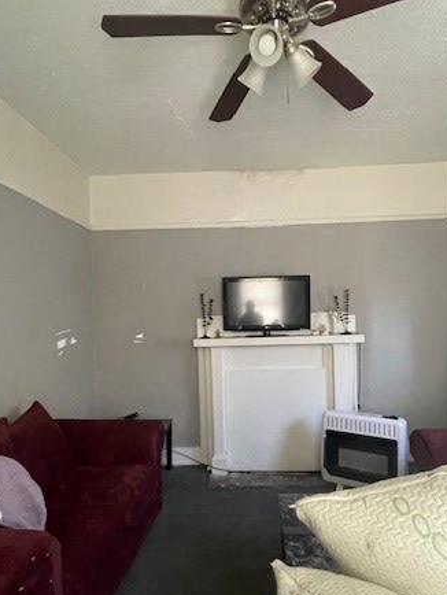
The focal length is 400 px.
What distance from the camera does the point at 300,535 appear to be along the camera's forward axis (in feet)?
4.97

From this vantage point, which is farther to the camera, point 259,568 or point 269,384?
point 269,384

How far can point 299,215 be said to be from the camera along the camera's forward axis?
11.7ft

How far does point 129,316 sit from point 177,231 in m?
0.88

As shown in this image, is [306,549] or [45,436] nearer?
[306,549]

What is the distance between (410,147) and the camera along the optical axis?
317 centimetres

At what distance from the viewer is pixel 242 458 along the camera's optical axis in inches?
132

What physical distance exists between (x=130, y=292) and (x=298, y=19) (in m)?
2.62

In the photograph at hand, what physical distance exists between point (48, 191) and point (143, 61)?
1.33 metres

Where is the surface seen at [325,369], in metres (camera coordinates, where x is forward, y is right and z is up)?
(3.33, 0.87, -0.62)

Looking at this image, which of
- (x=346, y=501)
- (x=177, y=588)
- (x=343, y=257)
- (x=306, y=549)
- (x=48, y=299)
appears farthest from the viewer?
(x=343, y=257)

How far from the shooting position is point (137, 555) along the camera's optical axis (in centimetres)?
215

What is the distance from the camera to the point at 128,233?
12.2 ft

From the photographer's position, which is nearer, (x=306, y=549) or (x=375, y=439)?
(x=306, y=549)

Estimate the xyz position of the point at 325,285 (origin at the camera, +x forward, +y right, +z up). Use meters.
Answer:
(3.54, 0.91, 0.09)

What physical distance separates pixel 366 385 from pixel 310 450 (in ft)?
2.51

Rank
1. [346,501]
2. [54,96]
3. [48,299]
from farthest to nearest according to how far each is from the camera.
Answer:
1. [48,299]
2. [54,96]
3. [346,501]

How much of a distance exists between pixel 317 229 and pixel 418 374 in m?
1.57

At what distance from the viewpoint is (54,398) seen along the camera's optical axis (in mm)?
2967

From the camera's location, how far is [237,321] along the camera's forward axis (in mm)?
3454

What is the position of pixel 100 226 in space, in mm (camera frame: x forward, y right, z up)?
(3717, -1105, 624)

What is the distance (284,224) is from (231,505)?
2.34 metres

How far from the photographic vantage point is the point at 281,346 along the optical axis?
3.36 m
